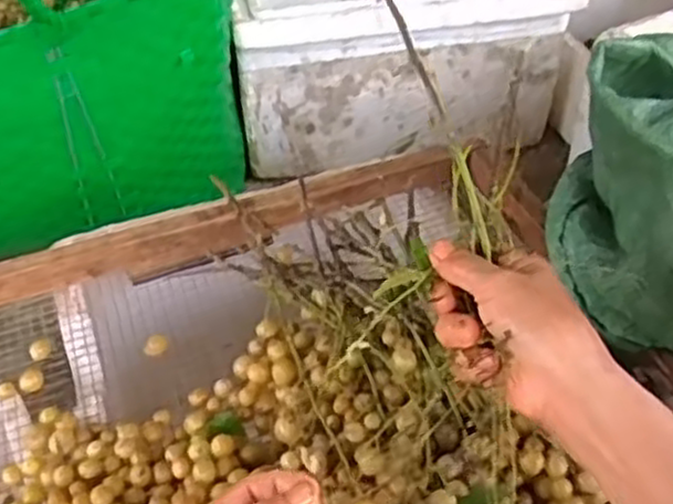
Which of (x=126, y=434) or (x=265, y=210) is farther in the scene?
(x=265, y=210)

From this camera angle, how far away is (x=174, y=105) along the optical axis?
0.968 metres

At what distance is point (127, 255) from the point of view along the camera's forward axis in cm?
67.9

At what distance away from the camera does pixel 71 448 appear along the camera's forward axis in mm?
562

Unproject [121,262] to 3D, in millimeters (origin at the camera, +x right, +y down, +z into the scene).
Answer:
(-182, 8, 680)

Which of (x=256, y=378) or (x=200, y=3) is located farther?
(x=200, y=3)

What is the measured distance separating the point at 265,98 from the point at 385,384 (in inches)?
26.26

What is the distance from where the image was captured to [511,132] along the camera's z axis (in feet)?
4.017

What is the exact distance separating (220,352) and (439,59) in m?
0.625

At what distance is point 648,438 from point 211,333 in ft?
1.340

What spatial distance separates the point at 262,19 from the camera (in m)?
1.026

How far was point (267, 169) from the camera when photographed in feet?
3.968

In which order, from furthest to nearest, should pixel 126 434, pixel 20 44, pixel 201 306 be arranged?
pixel 20 44, pixel 201 306, pixel 126 434

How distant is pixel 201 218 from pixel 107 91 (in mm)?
285

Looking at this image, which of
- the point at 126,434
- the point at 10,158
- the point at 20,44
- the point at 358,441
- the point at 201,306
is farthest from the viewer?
the point at 10,158

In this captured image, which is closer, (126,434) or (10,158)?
(126,434)

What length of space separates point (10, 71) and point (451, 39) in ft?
1.942

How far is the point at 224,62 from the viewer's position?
1.008 metres

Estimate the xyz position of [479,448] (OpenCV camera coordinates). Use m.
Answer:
(0.086, 0.118, 0.498)

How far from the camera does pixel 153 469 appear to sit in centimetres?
54.6

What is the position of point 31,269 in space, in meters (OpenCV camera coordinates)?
(-0.253, 0.014, 0.666)

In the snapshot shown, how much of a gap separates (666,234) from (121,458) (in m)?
0.382

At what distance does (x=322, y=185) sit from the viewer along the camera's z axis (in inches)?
29.26
